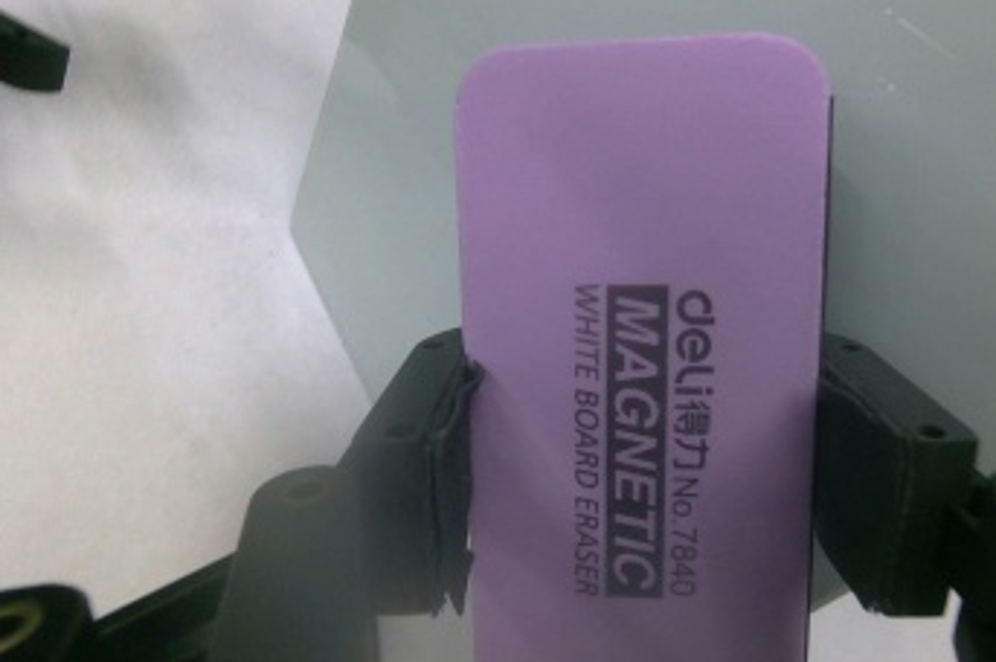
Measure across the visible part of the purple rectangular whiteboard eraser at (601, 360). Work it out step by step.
Physical span ≈ 4.6 cm
Edge pixels: (477, 360), (817, 360)
Span in the image = 817 - 477 = 340 px
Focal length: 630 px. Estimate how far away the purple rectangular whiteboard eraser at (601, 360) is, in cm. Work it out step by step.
Depth = focal length * physical span / span in the image = 630 * 4.6 / 340 = 8.5 cm
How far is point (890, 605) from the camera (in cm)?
7.3
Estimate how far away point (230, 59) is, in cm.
31.5
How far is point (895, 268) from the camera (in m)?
0.11
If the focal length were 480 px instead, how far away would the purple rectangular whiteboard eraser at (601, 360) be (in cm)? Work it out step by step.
Depth = focal length * physical span / span in the image = 480 * 4.6 / 340 = 6.5 cm
